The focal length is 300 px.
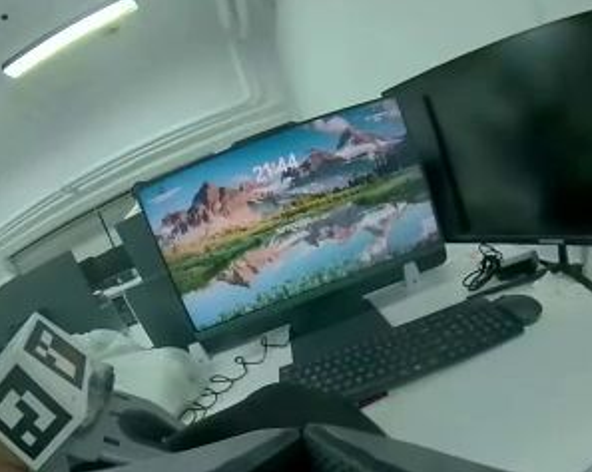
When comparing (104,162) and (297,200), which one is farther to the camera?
(104,162)

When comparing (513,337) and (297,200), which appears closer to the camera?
(513,337)

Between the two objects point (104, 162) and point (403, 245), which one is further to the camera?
point (104, 162)

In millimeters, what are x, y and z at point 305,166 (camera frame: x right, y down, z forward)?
(18, -130, 558)

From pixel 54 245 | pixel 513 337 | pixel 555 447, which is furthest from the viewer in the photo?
pixel 54 245

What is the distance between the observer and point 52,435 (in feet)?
0.45

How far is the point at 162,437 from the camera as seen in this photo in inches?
9.36

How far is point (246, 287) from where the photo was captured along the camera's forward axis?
1.855 ft

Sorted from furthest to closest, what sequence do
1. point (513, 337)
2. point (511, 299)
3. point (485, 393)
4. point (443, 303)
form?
point (443, 303), point (511, 299), point (513, 337), point (485, 393)

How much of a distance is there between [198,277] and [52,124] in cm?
363.0

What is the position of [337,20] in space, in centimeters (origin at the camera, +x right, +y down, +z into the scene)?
(20.9, -114.4, 143.9)

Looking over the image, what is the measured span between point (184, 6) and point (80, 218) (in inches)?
109.92

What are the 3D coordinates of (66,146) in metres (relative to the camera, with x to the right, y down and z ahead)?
(-2.530, -1.057, 2.889)

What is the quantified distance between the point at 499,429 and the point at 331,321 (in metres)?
0.43

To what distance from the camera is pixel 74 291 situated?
2.885ft

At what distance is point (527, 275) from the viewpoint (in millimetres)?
521

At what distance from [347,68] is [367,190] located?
130.8cm

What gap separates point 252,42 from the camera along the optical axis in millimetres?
3062

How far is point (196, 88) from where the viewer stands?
3.00 m

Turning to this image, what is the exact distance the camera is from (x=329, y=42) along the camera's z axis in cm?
165.7

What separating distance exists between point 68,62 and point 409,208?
3780 millimetres

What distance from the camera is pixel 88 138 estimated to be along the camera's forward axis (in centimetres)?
291.5

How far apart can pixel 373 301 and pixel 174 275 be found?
459 millimetres
